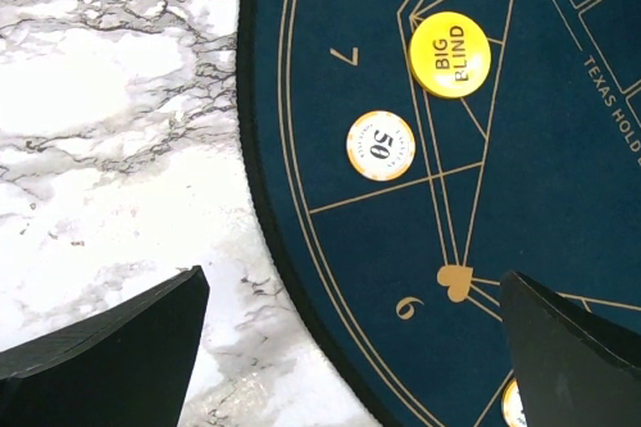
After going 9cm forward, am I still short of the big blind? yes
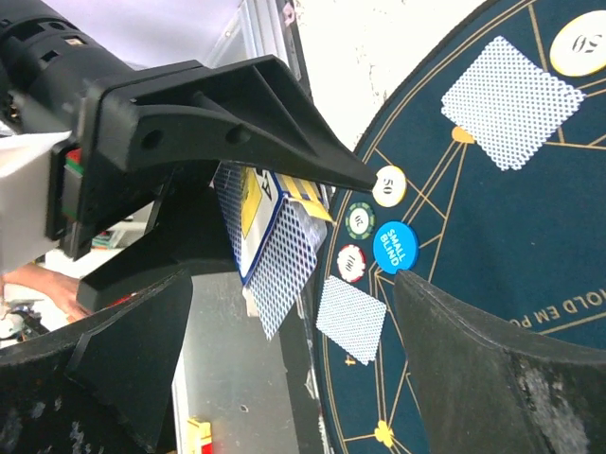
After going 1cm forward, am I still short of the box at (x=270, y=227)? yes
